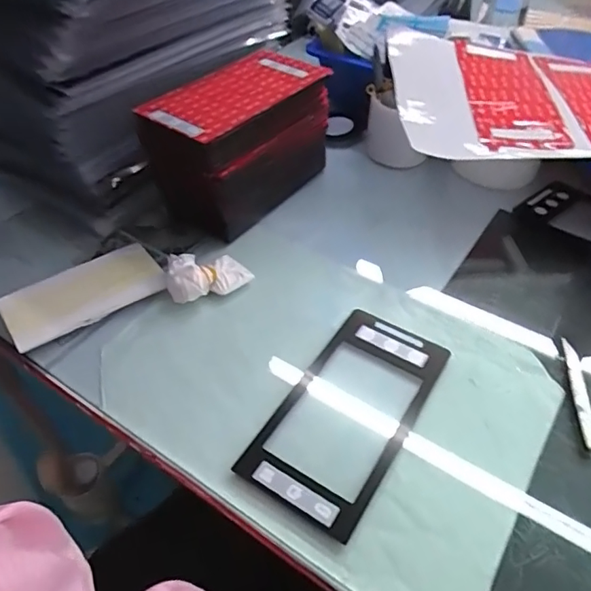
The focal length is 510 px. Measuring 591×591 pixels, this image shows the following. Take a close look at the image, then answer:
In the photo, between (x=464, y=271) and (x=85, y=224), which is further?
(x=464, y=271)

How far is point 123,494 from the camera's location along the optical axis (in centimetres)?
99.8

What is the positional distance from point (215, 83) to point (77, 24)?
5.67 inches

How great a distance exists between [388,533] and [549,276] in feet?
1.489

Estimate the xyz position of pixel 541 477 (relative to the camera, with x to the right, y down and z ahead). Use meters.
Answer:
(0.189, 0.140, 0.393)

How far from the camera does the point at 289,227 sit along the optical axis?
65.3cm

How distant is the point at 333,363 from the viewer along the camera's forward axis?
0.473 meters

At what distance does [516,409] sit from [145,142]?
444 millimetres

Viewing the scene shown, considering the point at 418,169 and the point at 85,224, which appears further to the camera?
the point at 418,169

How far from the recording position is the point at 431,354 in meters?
0.464

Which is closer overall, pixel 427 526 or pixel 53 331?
pixel 427 526

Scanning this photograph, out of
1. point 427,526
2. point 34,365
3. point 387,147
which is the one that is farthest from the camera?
point 387,147

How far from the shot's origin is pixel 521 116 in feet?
1.936

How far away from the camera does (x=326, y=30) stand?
2.612 feet

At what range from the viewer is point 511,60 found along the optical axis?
67.8 cm

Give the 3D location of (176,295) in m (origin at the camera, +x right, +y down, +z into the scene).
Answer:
(-0.115, 0.000, 0.495)

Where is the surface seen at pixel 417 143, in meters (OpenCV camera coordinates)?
(0.136, -0.169, 0.572)

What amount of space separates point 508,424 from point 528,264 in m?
0.314

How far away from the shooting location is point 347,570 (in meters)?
0.343

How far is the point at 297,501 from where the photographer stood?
369 mm

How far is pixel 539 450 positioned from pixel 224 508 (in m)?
0.251

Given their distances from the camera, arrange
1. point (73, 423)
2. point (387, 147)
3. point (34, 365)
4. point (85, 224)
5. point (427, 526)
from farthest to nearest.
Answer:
point (73, 423), point (387, 147), point (85, 224), point (34, 365), point (427, 526)

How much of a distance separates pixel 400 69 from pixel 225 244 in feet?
1.034
